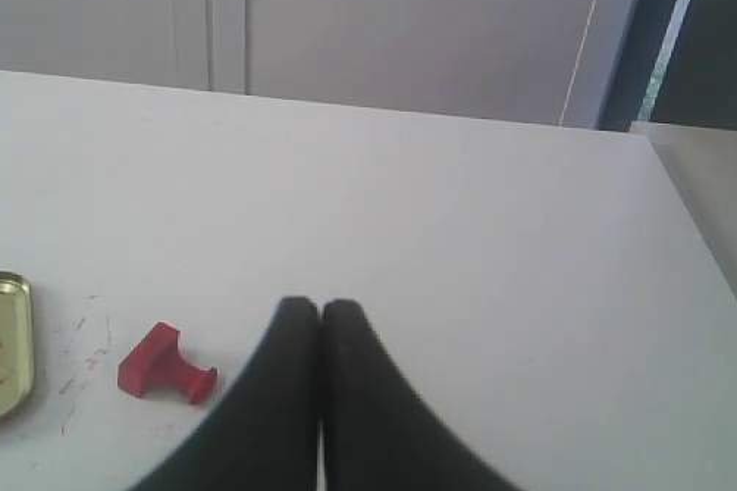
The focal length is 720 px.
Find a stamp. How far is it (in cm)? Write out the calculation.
Pixel: (163, 368)
Edge pixels: (135, 346), (198, 403)
Apparent size = sqrt((198 - 135)**2 + (403 - 346)**2) = 85 px
Physical size ~ 5.2 cm
Distance from the camera = focal length * physical size / apparent size = 720 * 5.2 / 85 = 44.0 cm
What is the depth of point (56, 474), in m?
0.396
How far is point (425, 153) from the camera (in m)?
0.703
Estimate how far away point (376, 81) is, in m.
1.081
